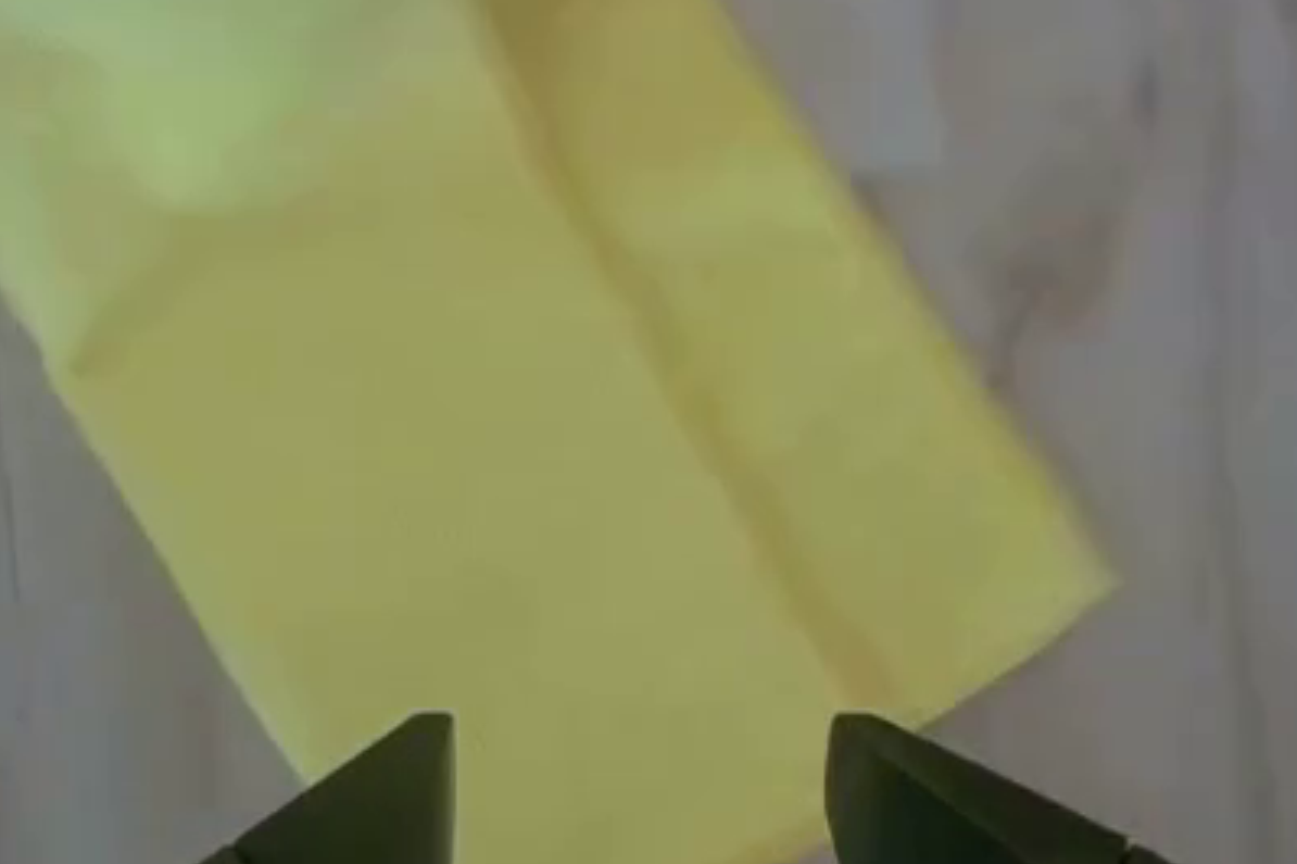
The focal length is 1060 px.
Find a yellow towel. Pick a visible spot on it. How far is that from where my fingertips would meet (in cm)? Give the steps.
Where the fingertips would meet: pixel (645, 752), depth ≈ 10.9 cm
Yellow towel: pixel (578, 477), depth ≈ 22.9 cm
Forward = object depth - fingertip depth = 22.9 - 10.9 = 12.0 cm
Right of the fingertips ≈ -0.3 cm
Down from the fingertips ≈ -3.9 cm
Distance = √(forward² + right² + down²) = √(12.0² + (-0.3)² + (-3.9)²) = 12.6 cm
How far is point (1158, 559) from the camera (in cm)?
23.1
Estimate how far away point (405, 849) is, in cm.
8.2
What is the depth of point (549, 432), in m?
0.230
